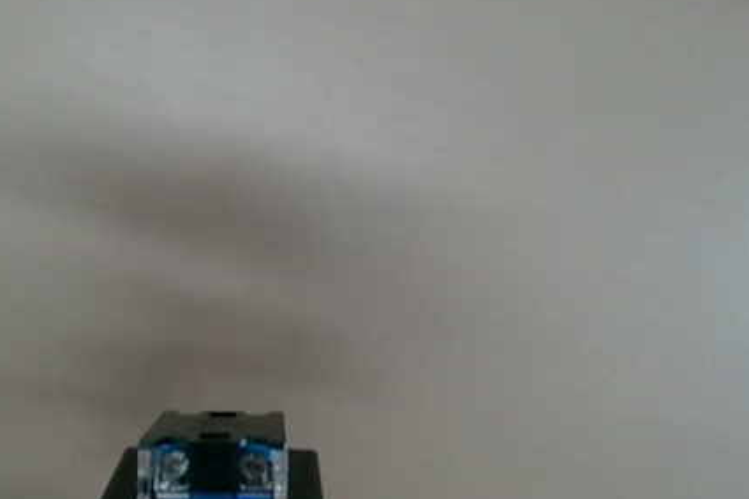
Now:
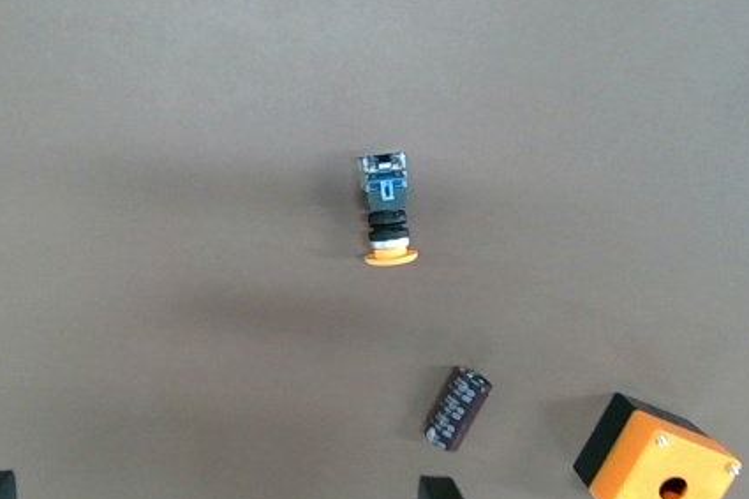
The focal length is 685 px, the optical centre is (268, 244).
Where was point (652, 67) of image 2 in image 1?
out of view
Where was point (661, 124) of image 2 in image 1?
out of view
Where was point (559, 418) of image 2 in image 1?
out of view
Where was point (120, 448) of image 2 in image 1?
out of view
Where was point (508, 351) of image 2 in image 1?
out of view
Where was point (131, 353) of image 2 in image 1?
out of view
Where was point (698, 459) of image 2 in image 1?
out of view
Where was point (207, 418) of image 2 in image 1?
out of view
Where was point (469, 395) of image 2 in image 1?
out of view
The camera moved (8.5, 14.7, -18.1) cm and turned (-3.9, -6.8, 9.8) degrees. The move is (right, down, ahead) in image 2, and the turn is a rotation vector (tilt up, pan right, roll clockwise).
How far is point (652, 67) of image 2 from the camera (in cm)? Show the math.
Match in image 1: out of view, so can't triangulate
Estimated depth ≈ 48.9 cm
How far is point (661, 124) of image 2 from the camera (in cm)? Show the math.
Match in image 1: out of view, so can't triangulate
Estimated depth ≈ 49.8 cm
